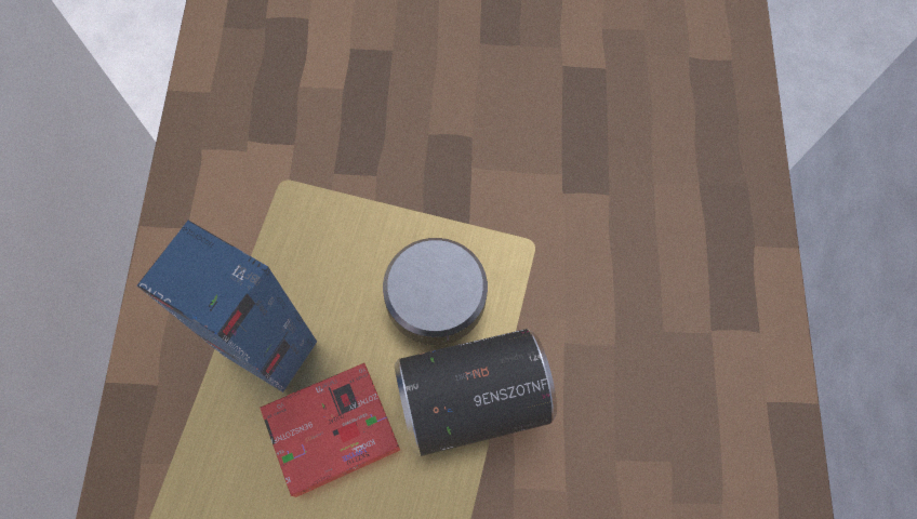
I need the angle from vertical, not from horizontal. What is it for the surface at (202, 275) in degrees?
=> 90
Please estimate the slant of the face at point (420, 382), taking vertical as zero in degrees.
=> 75
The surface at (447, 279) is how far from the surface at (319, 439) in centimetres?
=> 15.8
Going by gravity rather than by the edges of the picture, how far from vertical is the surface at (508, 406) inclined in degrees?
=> 55
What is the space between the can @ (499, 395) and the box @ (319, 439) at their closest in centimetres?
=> 1.0
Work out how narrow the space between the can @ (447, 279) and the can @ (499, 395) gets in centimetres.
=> 1.2
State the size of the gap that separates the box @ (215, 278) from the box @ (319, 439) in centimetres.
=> 0.9
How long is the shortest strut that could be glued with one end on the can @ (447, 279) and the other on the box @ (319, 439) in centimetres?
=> 4.0
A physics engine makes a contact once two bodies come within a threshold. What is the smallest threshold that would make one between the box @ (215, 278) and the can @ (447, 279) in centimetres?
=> 6.2
